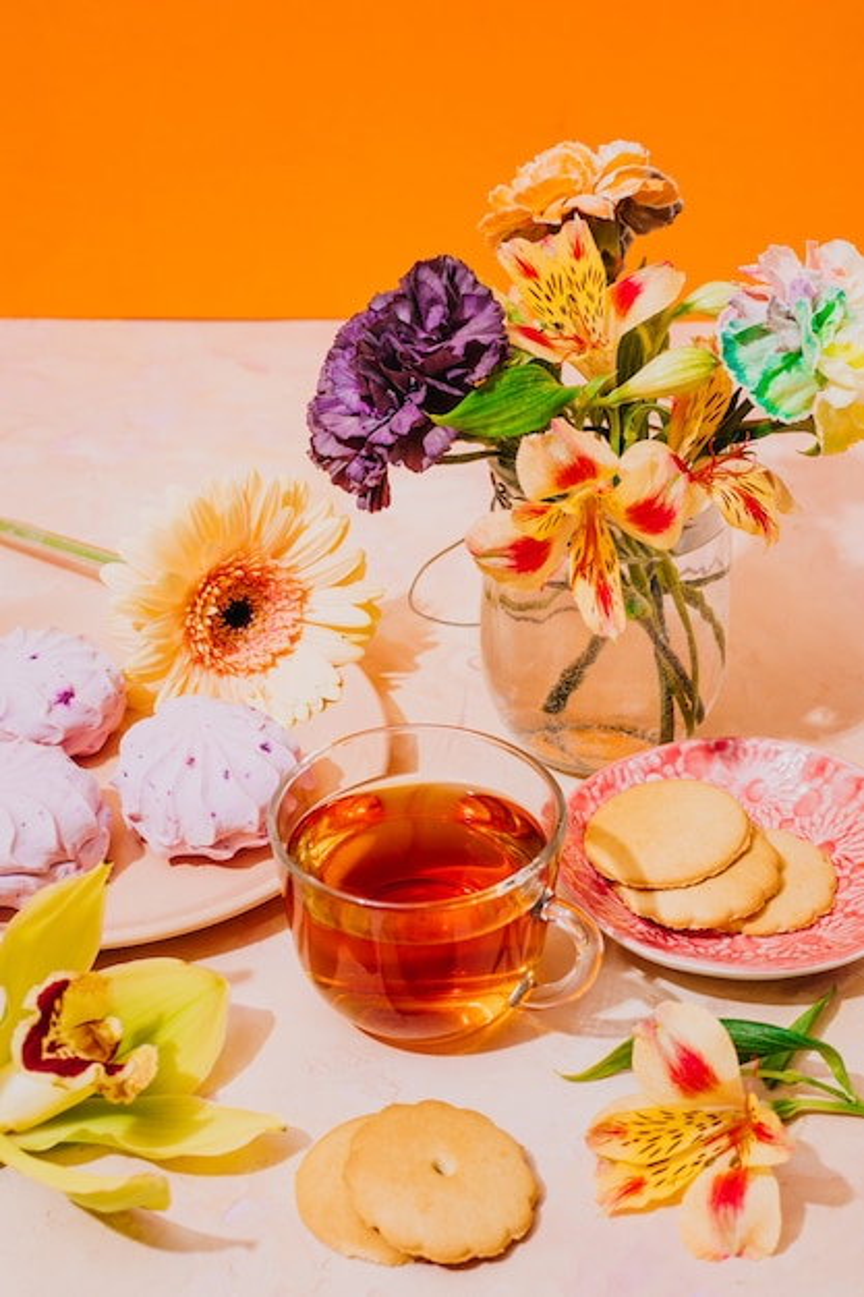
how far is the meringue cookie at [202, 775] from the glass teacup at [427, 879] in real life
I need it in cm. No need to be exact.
About 9 centimetres, straight-line.

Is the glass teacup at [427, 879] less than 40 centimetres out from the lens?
no

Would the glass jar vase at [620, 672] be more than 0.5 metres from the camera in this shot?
yes

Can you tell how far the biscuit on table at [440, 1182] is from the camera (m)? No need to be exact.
Maybe 0.72 metres.

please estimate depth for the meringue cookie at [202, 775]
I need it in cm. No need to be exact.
Looks like 84 centimetres.

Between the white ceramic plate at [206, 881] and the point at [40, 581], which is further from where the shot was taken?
The point at [40, 581] is the more distant one.

